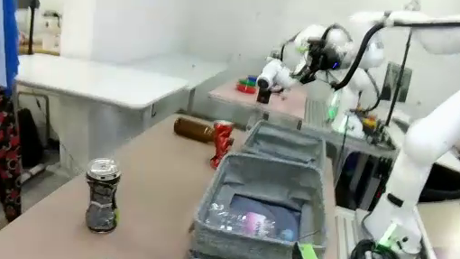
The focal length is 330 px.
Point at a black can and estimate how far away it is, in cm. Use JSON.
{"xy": [103, 194], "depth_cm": 53.5}
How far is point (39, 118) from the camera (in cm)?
239.2
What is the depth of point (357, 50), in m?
0.832
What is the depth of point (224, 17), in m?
3.160
